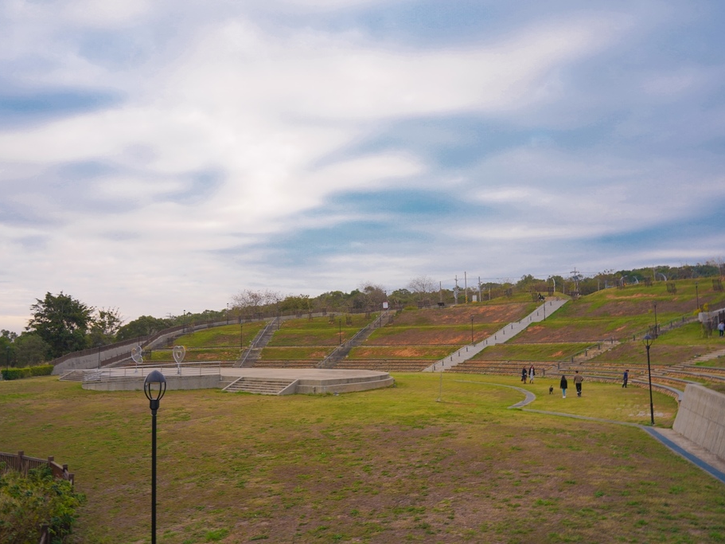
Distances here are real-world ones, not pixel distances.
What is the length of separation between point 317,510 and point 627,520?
6.78 meters

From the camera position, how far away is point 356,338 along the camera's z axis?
77.1 meters

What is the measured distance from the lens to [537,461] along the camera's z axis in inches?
645

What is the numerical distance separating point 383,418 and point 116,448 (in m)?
10.7

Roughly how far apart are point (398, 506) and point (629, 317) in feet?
190

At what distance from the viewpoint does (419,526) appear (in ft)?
38.9

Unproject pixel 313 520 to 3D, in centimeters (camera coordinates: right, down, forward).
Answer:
(-110, 563, 1257)

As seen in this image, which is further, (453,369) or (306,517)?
(453,369)

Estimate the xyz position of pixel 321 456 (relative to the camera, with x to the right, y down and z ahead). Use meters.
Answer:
(-1.33, 6.04, 18.16)

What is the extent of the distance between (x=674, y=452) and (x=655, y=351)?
2835 cm

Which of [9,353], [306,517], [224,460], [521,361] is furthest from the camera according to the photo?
[9,353]

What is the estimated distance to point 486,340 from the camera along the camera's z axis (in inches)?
2610

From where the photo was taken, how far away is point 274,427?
23.3 m

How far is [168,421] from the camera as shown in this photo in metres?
25.1

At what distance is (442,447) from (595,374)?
27004mm

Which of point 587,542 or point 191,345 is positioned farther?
point 191,345

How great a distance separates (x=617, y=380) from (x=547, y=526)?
30.0 meters

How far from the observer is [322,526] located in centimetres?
1219

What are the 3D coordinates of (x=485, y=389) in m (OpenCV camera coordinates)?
(8.25, 7.89, 37.46)

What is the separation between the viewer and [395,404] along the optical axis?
2898 cm

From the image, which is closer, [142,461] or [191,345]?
[142,461]

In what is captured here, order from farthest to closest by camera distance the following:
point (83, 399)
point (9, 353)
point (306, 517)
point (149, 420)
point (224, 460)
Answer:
point (9, 353)
point (83, 399)
point (149, 420)
point (224, 460)
point (306, 517)

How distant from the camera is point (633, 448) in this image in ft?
58.9
